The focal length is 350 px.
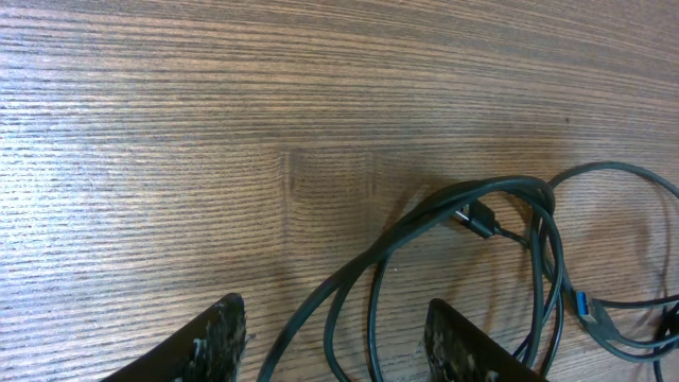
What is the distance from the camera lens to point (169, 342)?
0.215ft

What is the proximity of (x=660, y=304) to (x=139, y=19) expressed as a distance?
0.33 meters

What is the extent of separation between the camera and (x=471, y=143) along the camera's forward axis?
168mm

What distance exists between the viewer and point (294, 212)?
13.7 cm

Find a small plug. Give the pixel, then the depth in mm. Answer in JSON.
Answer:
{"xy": [477, 222], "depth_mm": 160}

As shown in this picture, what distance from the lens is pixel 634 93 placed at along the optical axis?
0.703ft

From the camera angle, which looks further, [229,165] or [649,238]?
[649,238]

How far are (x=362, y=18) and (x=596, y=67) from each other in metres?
0.15

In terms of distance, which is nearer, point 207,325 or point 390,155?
point 207,325

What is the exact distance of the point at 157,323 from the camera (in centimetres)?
12.0

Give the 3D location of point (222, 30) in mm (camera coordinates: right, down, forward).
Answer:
(-43, -59, 125)

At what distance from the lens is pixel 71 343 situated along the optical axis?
11.1cm

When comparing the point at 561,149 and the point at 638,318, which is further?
the point at 638,318

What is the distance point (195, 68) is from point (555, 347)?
0.23 metres

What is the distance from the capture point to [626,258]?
0.708 ft

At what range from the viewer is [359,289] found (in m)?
0.15

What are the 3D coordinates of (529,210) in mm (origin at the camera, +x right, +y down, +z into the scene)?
(101, 10, 184)

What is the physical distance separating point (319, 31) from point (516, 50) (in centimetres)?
10.7

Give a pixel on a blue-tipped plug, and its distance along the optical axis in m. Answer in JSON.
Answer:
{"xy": [585, 308], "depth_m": 0.193}
